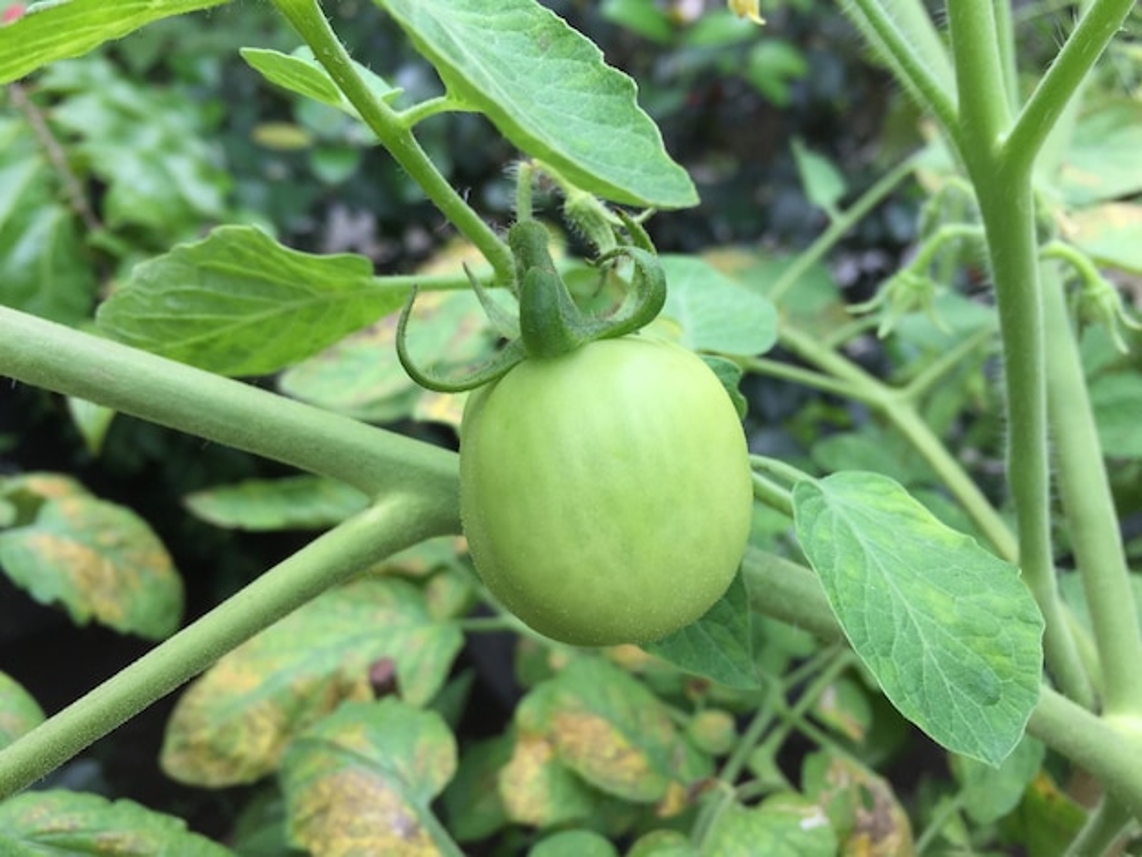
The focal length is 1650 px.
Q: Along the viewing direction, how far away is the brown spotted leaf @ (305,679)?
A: Roughly 34.6 cm.
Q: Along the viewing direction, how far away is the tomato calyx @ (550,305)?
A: Roughly 21.5 cm.
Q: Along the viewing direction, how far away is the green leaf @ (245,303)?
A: Roughly 26.3 cm.
